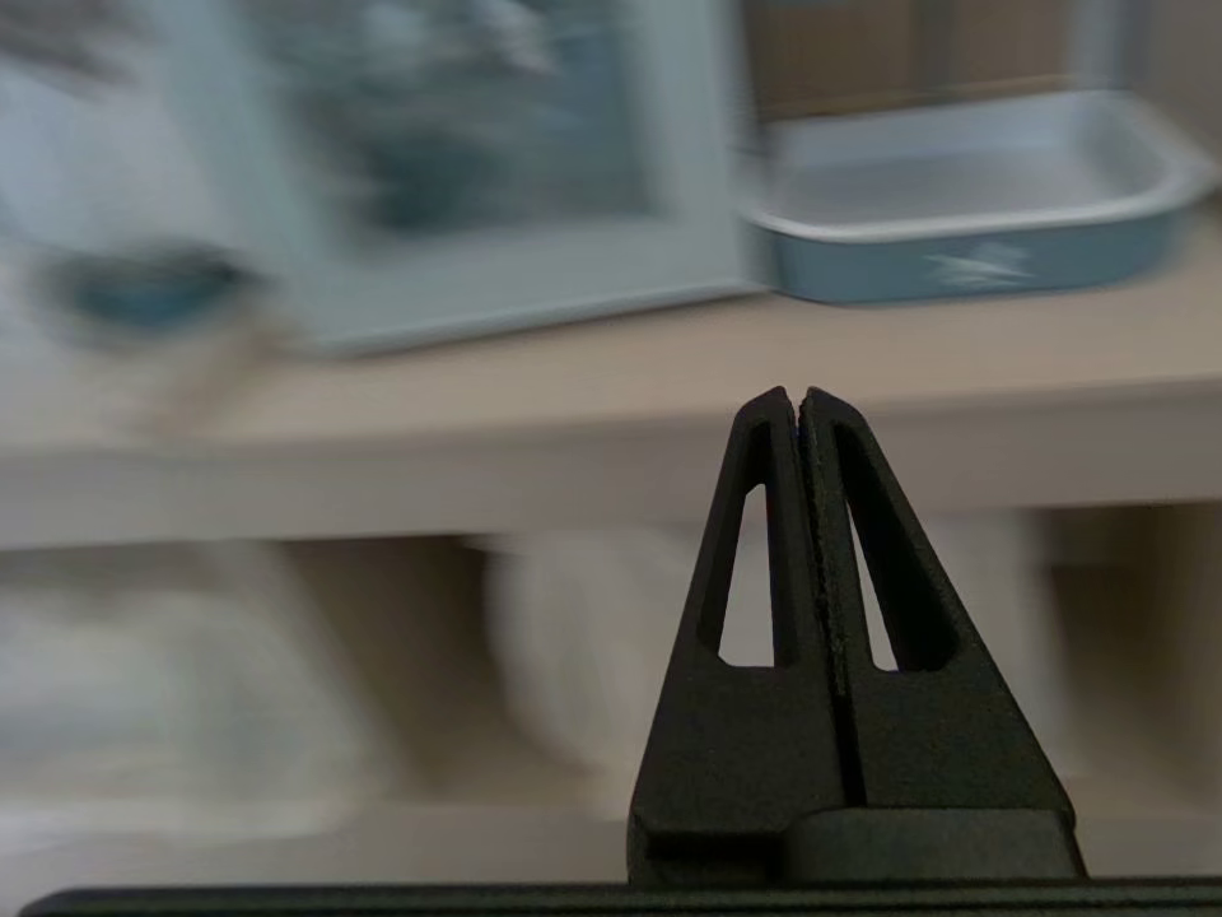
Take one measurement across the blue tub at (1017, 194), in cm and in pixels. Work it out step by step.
Actual size ≈ 34.3 cm
Edge pixels: (753, 221), (1215, 175)
Size in the image = sqrt((1215 - 753)^2 + (221 - 175)^2) = 464 px
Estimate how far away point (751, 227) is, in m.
0.64
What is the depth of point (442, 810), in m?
0.90
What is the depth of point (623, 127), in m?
0.59
